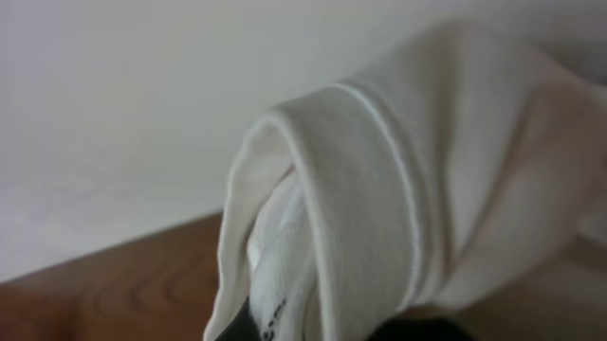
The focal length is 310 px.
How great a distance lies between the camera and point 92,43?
233mm

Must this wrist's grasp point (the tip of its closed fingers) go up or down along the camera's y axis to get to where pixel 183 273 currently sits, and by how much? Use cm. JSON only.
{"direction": "down", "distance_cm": 12.0}

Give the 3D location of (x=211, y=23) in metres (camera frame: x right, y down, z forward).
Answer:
(-0.064, -0.105, 0.220)

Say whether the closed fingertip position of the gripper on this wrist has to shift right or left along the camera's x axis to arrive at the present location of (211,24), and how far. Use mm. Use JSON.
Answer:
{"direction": "left", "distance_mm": 65}

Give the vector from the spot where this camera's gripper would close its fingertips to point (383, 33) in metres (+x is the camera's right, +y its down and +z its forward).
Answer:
(0.062, -0.136, 0.134)

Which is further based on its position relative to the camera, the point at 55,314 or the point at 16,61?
the point at 55,314

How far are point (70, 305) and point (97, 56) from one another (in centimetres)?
58.9

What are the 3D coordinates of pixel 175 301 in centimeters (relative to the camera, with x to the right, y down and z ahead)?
(-17.8, 19.0, 43.7)

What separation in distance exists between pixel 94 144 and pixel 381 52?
316 millimetres

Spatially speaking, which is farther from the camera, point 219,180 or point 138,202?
point 138,202

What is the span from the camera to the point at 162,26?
22.2 centimetres

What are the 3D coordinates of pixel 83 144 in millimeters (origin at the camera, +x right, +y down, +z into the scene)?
(-241, -28, 340)

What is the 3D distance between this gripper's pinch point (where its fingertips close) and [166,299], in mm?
436

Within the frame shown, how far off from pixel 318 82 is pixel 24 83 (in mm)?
256

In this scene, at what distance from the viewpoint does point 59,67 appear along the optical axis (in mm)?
252

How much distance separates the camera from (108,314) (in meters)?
0.517

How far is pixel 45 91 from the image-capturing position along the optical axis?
0.273 meters

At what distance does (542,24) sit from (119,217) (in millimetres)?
585

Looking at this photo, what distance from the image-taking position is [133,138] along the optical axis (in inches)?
13.08

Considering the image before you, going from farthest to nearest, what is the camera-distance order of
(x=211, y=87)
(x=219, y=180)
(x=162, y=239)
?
(x=162, y=239) > (x=219, y=180) > (x=211, y=87)

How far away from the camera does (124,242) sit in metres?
0.594

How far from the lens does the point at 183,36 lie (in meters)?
0.229

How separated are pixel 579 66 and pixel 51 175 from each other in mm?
582

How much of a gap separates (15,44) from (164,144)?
0.143 meters

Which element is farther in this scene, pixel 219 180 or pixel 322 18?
pixel 219 180

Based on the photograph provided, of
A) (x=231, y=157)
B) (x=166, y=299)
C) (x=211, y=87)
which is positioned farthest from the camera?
(x=166, y=299)

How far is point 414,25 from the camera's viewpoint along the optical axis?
0.732 feet
